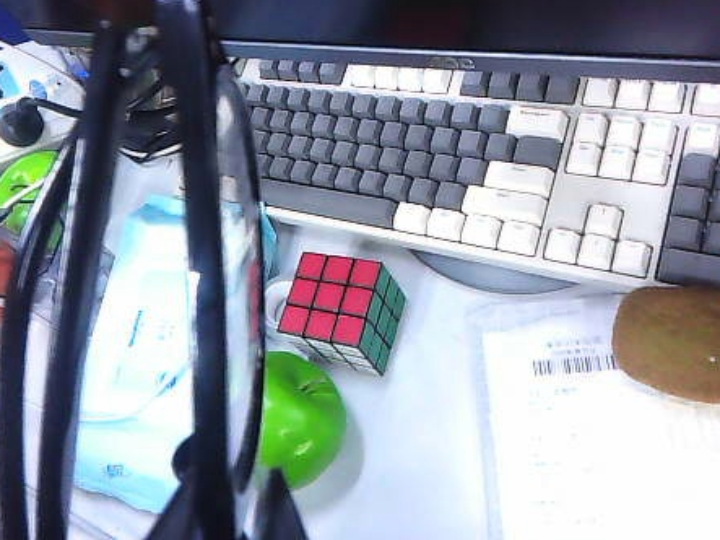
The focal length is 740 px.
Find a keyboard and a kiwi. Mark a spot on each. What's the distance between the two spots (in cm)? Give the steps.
Keyboard: at (506, 169), depth ≈ 47.4 cm
Kiwi: at (688, 345), depth ≈ 36.9 cm
Gap across the image ≈ 11.0 cm
Depth gap = 47.4 − 36.9 = 10.5 cm
Distance = √(gap across the image² + depth gap²) = √(11.0² + 10.5²) = 15.2 cm
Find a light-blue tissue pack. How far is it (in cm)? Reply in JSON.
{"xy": [142, 348], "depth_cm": 51.9}
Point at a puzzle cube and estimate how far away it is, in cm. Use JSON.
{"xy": [343, 313], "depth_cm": 45.6}
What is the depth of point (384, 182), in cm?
50.8
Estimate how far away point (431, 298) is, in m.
0.501
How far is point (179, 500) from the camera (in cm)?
8.8
